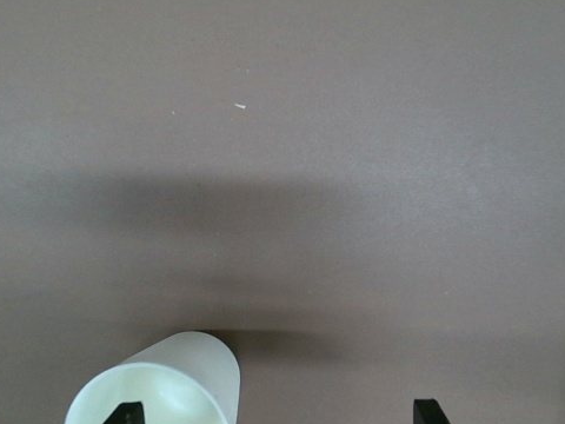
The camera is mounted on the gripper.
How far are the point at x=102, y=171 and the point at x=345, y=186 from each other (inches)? 5.6in
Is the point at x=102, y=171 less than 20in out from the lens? yes
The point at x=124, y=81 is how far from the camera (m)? 0.273m
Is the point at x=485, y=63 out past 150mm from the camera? yes
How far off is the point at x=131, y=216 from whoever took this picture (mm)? 276mm
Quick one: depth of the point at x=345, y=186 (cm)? 26.5cm
